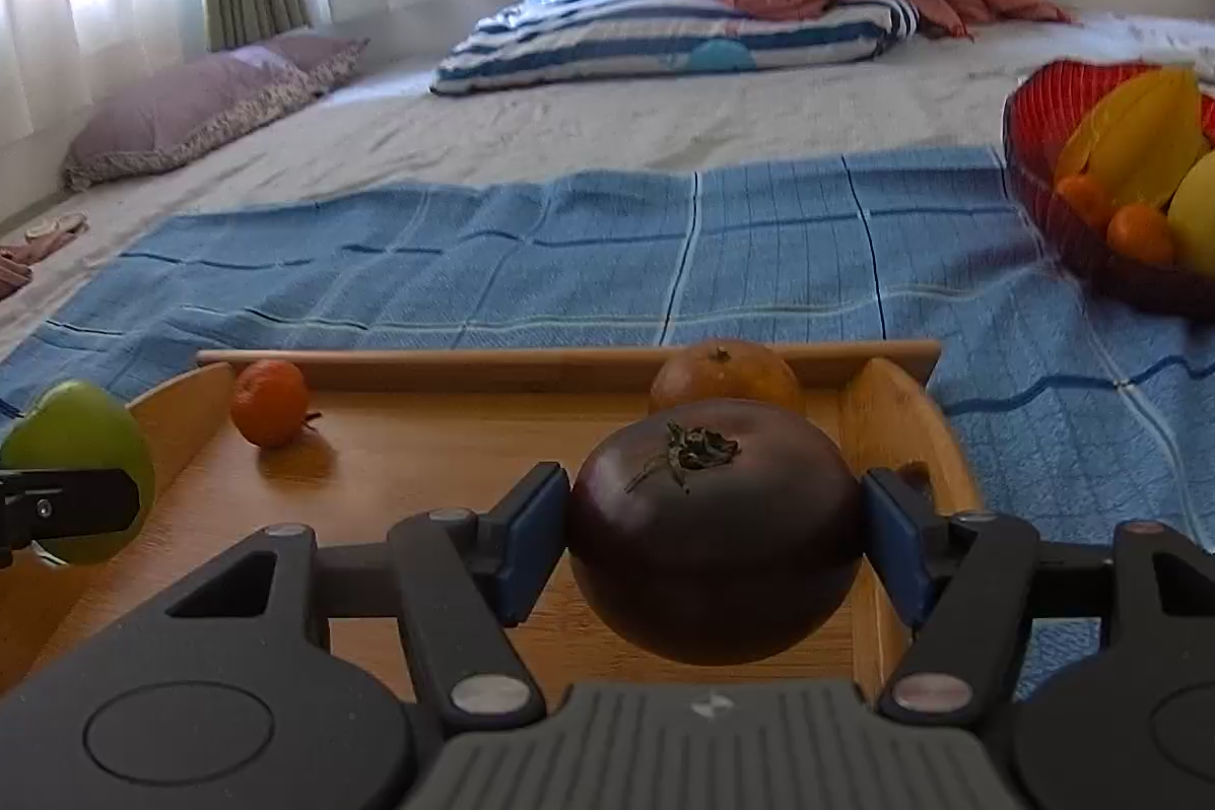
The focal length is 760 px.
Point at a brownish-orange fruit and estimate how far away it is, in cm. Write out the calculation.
Pixel: (715, 368)
Edges: (657, 376), (795, 376)
Span in pixels = 795 - 657 = 138 px
Actual span: about 4.8 cm
Depth = focal length * actual span / span in pixels = 760 * 4.8 / 138 = 26.4 cm
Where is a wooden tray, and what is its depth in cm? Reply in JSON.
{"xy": [416, 433], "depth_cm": 30.3}
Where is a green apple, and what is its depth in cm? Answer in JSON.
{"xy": [77, 424], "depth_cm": 15.9}
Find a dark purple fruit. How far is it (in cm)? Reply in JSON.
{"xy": [715, 543], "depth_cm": 11.5}
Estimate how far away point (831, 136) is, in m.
0.682
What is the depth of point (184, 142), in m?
1.014
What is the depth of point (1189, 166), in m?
0.358
